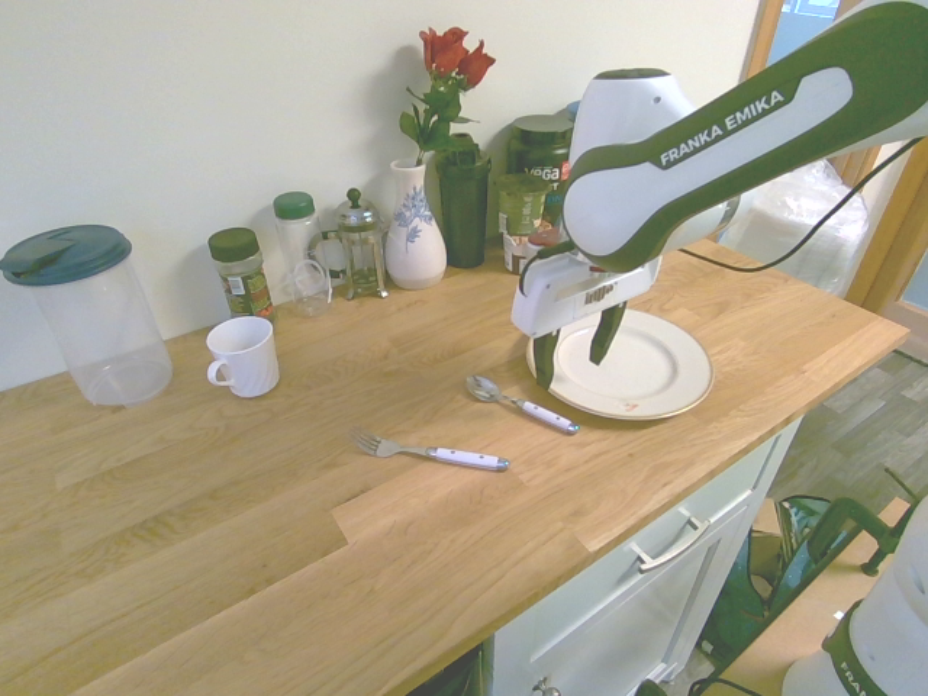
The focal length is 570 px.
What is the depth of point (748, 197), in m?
0.47
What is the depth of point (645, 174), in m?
0.40
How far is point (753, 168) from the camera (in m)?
0.35
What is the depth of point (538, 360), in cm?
67.1
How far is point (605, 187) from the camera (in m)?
0.42
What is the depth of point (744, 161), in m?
0.35
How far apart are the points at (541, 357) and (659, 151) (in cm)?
31.3
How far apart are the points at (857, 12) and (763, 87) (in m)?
0.05
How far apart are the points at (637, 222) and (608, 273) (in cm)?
18.6
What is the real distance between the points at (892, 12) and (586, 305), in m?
0.37
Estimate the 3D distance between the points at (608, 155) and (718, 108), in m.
0.08
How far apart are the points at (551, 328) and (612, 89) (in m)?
0.24
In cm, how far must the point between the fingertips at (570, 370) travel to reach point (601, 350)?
4.6
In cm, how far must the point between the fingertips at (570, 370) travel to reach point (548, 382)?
5.0
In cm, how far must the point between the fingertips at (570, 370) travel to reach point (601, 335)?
5.7
